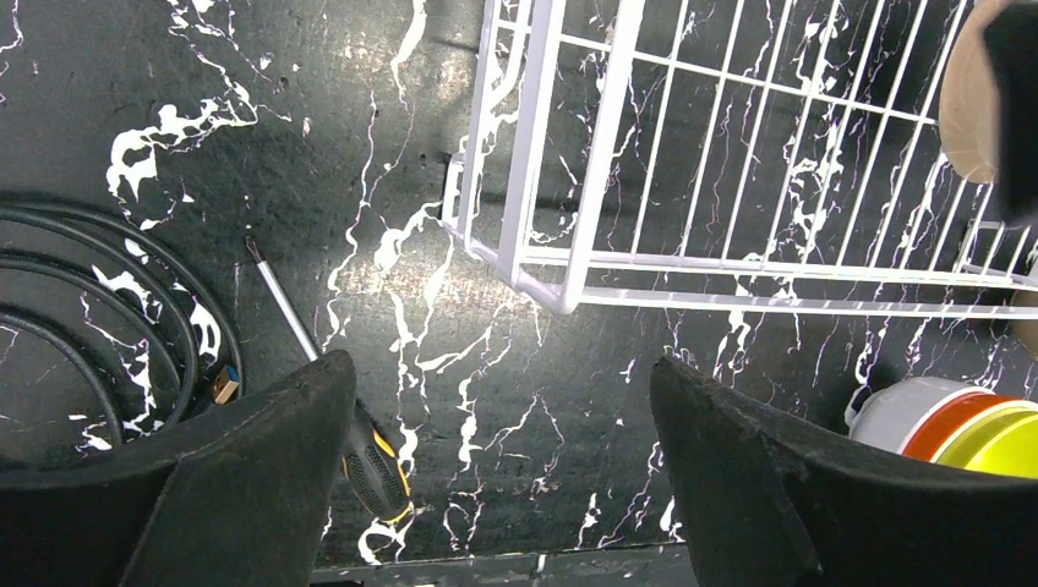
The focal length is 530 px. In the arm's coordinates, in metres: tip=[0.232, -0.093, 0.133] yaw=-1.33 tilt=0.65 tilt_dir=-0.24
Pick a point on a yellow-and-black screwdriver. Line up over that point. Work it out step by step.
Yellow-and-black screwdriver: at (372, 470)
Spot straight below the gripper: (421, 262)
Gap right in the picture ≈ -0.033 m
Gap up in the picture ≈ -0.097 m
Picture right, in the arm's axes = (cos(yaw), sin(yaw)) = (cos(-1.33), sin(-1.33)) = (0.238, -0.971)
Picture up, in the arm's axes = (-sin(yaw), cos(yaw)) = (0.971, 0.238)
Move = gap right * picture right + gap up * picture up = -0.033 * (0.238, -0.971) + (-0.097) * (0.971, 0.238) = (-0.102, 0.009) m
Goal = tip + move = (0.232, -0.093) + (-0.102, 0.009) = (0.130, -0.084) m
Distance to move = sqrt((-0.102)^2 + 0.009^2) = 0.102 m
Lined up before the move (within 0.02 m)? 0.102 >= 0.02, so no
